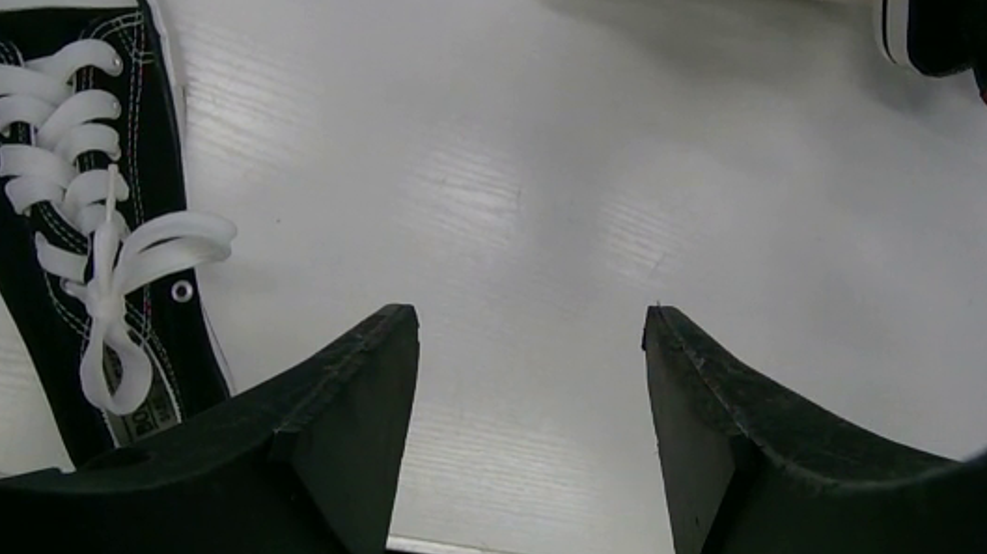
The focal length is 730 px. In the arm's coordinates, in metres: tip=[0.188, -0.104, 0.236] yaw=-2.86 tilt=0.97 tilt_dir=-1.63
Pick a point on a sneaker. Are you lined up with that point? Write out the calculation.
Sneaker: at (71, 105)
Spot straight below the gripper: (339, 276)
Gap right in the picture ≈ -0.102 m
Gap up in the picture ≈ 0.065 m
Picture right, in the arm's axes = (cos(yaw), sin(yaw)) = (cos(-2.86), sin(-2.86)) = (-0.961, -0.278)
Picture up, in the arm's axes = (-sin(yaw), cos(yaw)) = (0.278, -0.961)
Move = gap right × picture right + gap up × picture up = -0.102 × (-0.961, -0.278) + 0.065 × (0.278, -0.961) = (0.116, -0.034) m
Target = tip + move = (0.188, -0.104) + (0.116, -0.034) = (0.304, -0.138) m
Length of the move = √(0.116² + (-0.034)²) = 0.121 m
Lined up (within 0.02 m)? 0.121 ≥ 0.02, so no
